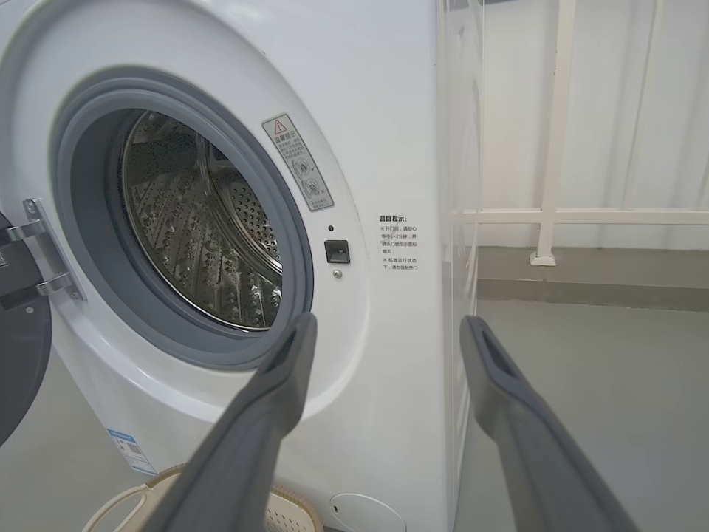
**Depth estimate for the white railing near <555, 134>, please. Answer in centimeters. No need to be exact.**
90 centimeters from the camera.

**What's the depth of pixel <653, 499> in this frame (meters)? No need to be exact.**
It's about 0.50 meters away.

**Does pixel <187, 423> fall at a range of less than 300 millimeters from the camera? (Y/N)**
N.

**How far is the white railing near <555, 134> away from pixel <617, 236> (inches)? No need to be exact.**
approx 16 inches

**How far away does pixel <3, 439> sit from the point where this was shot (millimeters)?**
Depth: 460 millimeters.

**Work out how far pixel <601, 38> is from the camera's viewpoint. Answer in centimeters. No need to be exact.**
80 centimeters or so.

